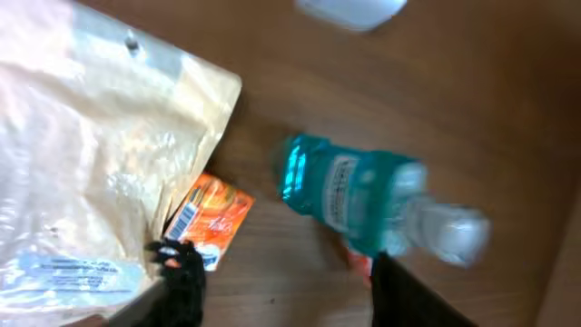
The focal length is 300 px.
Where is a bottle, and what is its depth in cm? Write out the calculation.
Location: (349, 186)
Edges: (371, 256), (392, 153)
Span in the image = √((392 - 371)² + (256 - 153)²) = 105 px
Physical span ≈ 6.8 cm
Depth = focal length · physical span / span in the image = 300 · 6.8 / 105 = 19.4 cm
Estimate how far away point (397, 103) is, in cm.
34.0
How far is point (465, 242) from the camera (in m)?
0.141
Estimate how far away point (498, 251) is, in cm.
53.7
